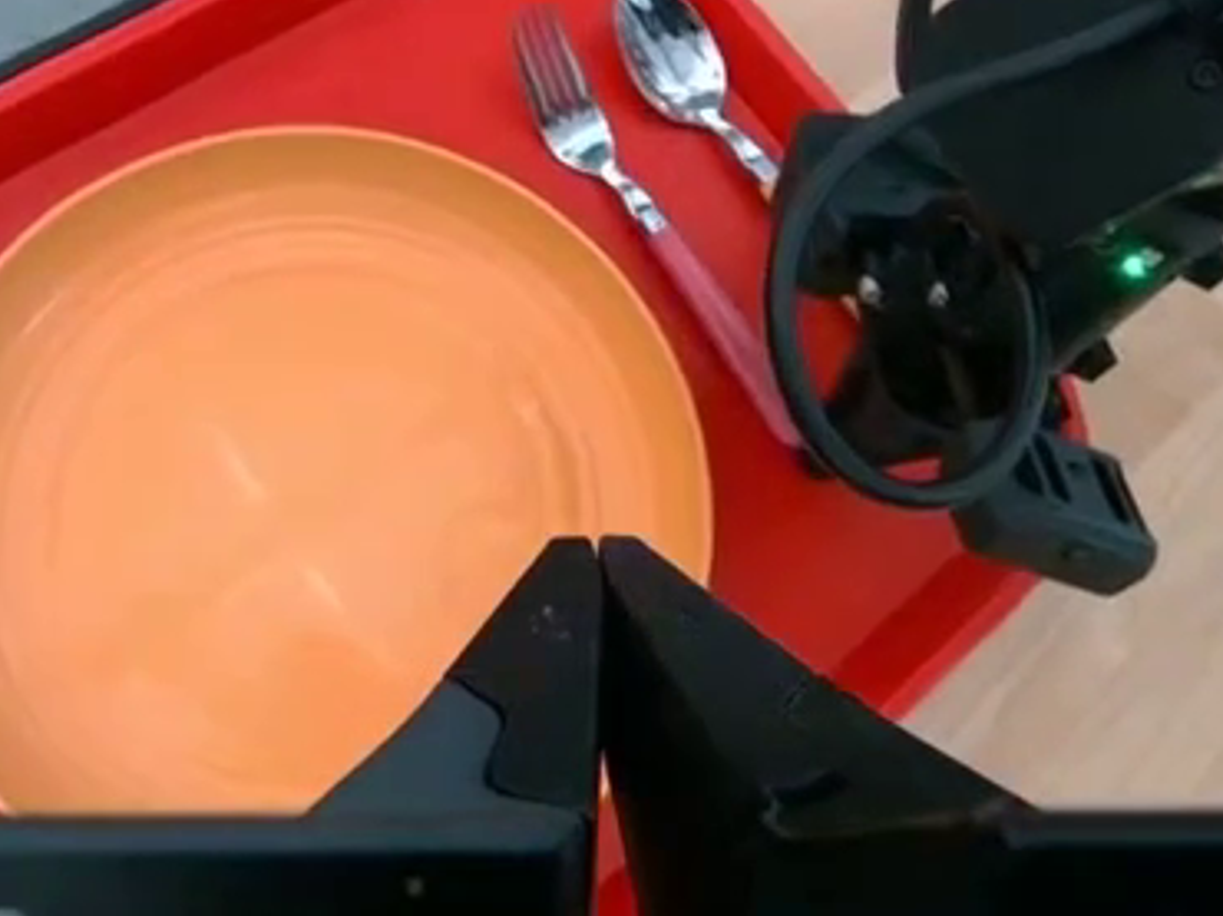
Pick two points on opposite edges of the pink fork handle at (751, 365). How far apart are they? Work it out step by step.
True size ≈ 9.5 cm
Edges: (661, 230), (803, 442)
Size in pixels = √((803 - 661)² + (442 - 230)²) = 255 px
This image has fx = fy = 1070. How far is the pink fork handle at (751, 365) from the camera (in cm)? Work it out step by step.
Depth = focal length · true size / size in pixels = 1070 · 9.5 / 255 = 39.9 cm
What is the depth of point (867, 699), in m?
0.356
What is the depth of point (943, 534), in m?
0.399
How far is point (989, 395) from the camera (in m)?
0.287
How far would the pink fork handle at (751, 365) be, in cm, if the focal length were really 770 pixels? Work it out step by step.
Depth = focal length · true size / size in pixels = 770 · 9.5 / 255 = 28.7 cm
